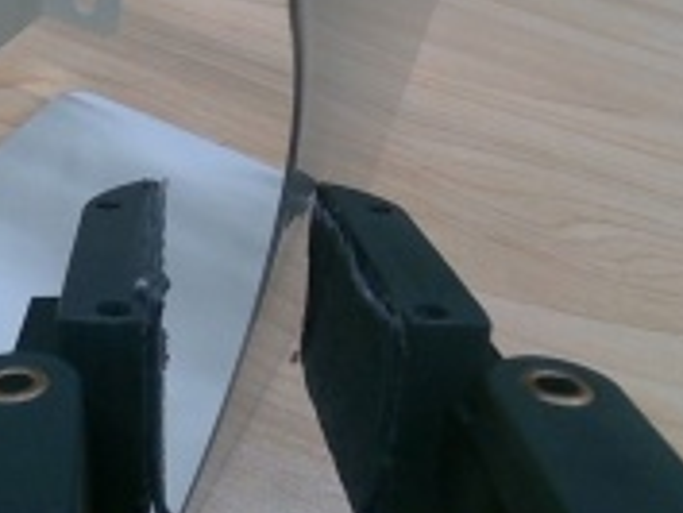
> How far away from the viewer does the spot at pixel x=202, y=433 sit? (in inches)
6.1 inches
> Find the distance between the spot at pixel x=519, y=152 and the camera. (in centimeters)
25.9 centimeters
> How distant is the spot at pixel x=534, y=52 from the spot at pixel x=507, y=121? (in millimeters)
55 millimeters
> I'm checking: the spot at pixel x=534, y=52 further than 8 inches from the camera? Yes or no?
yes
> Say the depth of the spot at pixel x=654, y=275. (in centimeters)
23.0 centimeters
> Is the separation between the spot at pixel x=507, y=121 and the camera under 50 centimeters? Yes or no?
yes
